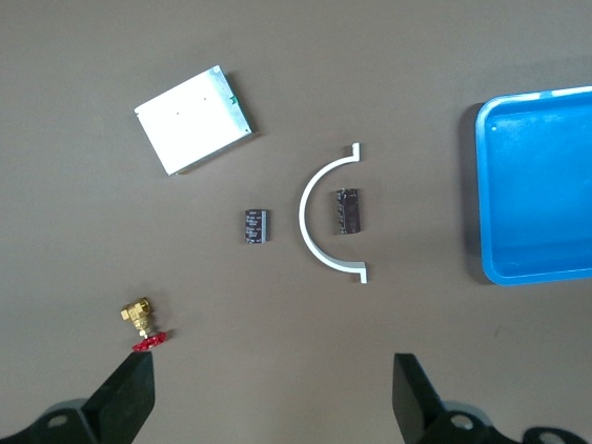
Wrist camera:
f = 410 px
**Question:** What's the camera depth reading for pixel (414, 380)? Reply in plain English.
**Answer:** Relative to the camera, pixel (414, 380) sits at a depth of 12.7 cm.

**Question:** Find the distance between pixel (93, 127) and the camera. Reply in plain English.
**Answer:** From the lens, pixel (93, 127) is about 58.8 cm away.

**Question:** What's the camera depth reading for pixel (259, 299)? Reply in plain English.
**Answer:** Pixel (259, 299) sits 61.9 cm from the camera.

**Question:** Where along the depth axis is pixel (261, 343), counting from the camera? Reply in plain English.
**Answer:** In camera coordinates, pixel (261, 343) has a depth of 63.0 cm.

**Question:** How far back from the lens is pixel (374, 392)? Reply in plain English.
**Answer:** The z-distance from the camera to pixel (374, 392) is 63.7 cm.

**Question:** please estimate depth for pixel (48, 265)
Reply in plain English.
**Answer:** The distance between the camera and pixel (48, 265) comes out to 62.0 cm.

**Question:** From the camera, how far is pixel (320, 306)? Reply in plain English.
**Answer:** In this image, the depth of pixel (320, 306) is roughly 61.8 cm.

